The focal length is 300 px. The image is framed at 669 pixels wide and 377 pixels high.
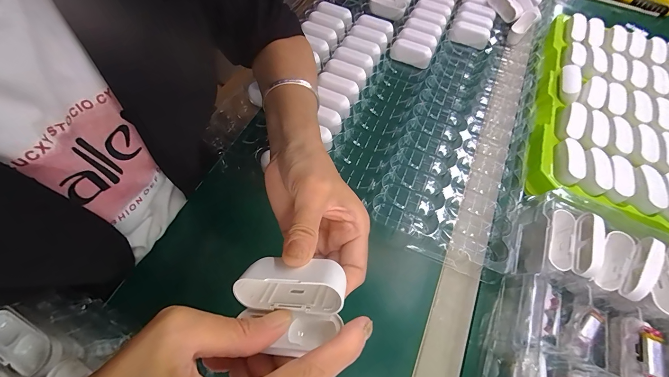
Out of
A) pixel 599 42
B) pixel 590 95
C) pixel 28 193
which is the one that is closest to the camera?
pixel 28 193

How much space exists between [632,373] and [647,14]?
0.721m

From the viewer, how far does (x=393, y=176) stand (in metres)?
0.374

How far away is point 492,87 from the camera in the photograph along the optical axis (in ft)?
1.515

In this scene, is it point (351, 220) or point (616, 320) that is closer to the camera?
point (351, 220)

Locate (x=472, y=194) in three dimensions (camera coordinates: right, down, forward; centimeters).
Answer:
(17.3, 0.7, 37.0)

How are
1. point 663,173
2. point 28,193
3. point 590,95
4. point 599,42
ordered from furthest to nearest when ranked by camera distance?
1. point 599,42
2. point 590,95
3. point 663,173
4. point 28,193

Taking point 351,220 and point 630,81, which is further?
point 630,81

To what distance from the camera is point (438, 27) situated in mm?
489

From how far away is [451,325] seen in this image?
0.301 metres

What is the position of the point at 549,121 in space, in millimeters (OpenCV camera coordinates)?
(296, -92, 408)

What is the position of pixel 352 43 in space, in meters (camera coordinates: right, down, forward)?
(0.028, -0.224, 0.460)

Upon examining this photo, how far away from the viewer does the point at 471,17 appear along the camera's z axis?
507 millimetres

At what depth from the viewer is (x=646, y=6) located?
59.1 cm

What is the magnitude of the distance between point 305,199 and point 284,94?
139 mm

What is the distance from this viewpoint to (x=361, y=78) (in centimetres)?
43.2

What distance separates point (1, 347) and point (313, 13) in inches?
21.07

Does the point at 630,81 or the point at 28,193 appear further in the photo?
the point at 630,81

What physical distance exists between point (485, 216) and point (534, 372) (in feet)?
0.517

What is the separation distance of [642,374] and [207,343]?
1.133 ft

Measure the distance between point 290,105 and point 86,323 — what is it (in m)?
0.273

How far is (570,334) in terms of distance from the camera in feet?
0.944

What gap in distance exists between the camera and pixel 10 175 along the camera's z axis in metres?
0.158
